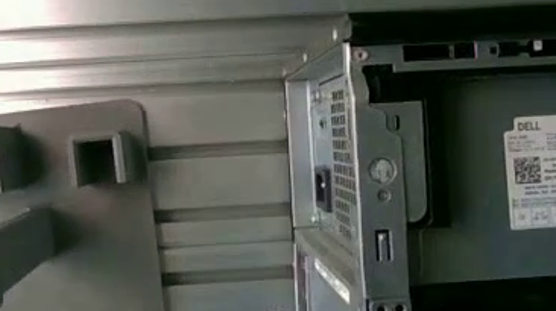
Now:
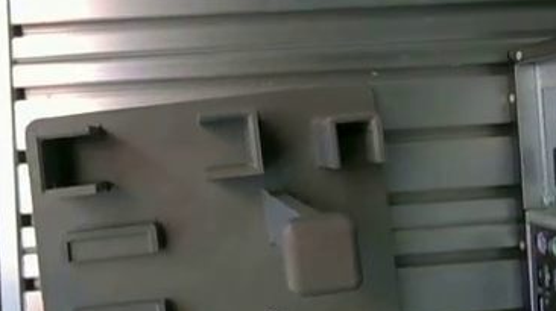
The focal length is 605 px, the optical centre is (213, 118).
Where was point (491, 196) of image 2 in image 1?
[268, 214]
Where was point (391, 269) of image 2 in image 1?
[158, 287]
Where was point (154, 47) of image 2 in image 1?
out of view
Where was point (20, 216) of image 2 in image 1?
out of view
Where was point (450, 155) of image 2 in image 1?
[223, 172]
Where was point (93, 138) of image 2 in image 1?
out of view
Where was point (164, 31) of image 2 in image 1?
out of view
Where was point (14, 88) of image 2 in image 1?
out of view
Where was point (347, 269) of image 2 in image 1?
out of view
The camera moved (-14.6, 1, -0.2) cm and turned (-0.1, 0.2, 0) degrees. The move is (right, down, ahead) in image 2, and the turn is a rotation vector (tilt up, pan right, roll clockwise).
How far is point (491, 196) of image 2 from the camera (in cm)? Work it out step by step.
Match in image 1: (268, 214)
Lens distortion: small
With the camera's turn undone = (268, 214) rotated by (0.1, -0.2, 0) degrees = (266, 213)
Disparity in x = 266 - 491 = -225 px
Pixels from centre = 266 - 213 = 53 px
Depth = (focal length * move right - pixels from centre * move ahead) / disparity = (605 * (-14.6) - 53 * (-0.2)) / (-225) = (-8833 - (-10.6)) / (-225) = -8822.4 / (-225) = 39.2 cm
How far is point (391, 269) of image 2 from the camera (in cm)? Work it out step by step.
Match in image 1: (158, 287)
Lens distortion: small
With the camera's turn undone = (158, 287) rotated by (0.1, -0.2, 0) degrees = (156, 286)
Disparity in x = 156 - 391 = -235 px
Pixels from centre = 156 - 213 = -57 px
Depth = (focal length * move right - pixels from centre * move ahead) / disparity = (605 * (-14.6) - (-57) * (-0.2)) / (-235) = (-8833 - 11.4) / (-235) = -8844.4 / (-235) = 37.6 cm
